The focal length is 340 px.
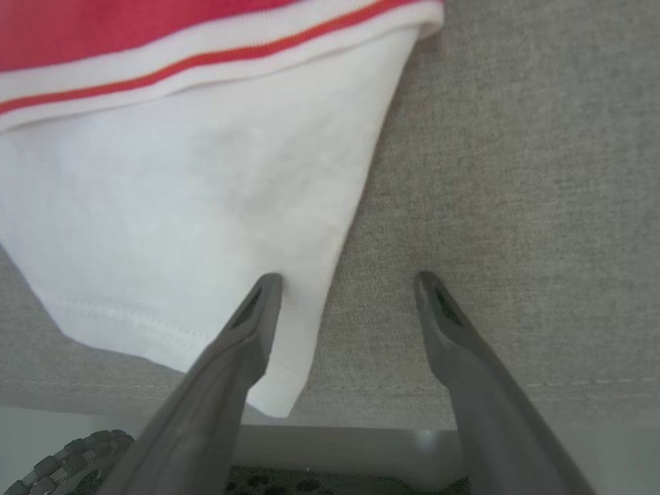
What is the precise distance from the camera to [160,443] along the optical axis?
0.058 m

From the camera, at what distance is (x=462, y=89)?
89mm

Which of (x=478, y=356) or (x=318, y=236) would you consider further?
(x=318, y=236)

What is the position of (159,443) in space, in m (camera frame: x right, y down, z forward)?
(-0.029, 0.033, 0.058)

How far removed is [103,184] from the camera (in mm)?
114

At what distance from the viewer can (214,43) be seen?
0.313ft

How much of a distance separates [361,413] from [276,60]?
4.91 inches

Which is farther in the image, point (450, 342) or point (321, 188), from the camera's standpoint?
point (321, 188)

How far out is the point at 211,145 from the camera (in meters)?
0.100

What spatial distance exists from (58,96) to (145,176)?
0.036 m

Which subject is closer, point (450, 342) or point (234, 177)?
point (450, 342)

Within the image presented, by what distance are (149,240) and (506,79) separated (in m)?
0.119

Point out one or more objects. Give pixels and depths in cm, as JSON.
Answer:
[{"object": "white sleeve", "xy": [159, 205], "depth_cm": 11.3}]

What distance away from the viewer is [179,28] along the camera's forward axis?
9.8cm

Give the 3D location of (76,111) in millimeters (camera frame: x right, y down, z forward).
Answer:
(-79, -43, 108)

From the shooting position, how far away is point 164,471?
0.055m

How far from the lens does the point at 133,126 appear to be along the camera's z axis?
0.348 feet

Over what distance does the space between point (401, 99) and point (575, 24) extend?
0.047 metres
